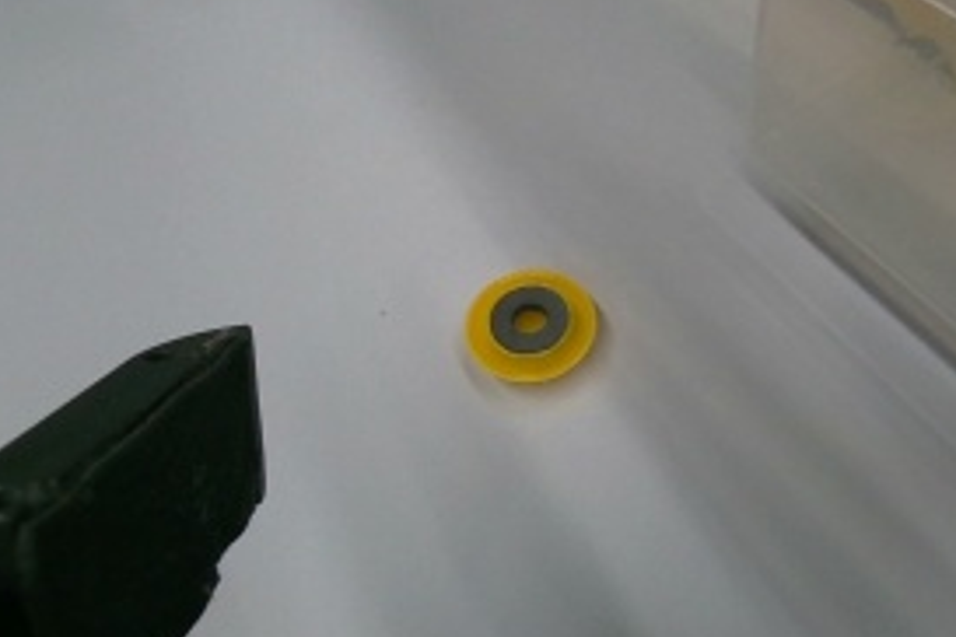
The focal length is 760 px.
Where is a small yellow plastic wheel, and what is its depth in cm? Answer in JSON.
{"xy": [534, 313], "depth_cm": 17.3}
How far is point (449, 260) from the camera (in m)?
0.189
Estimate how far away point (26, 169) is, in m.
0.219
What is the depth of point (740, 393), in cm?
16.2
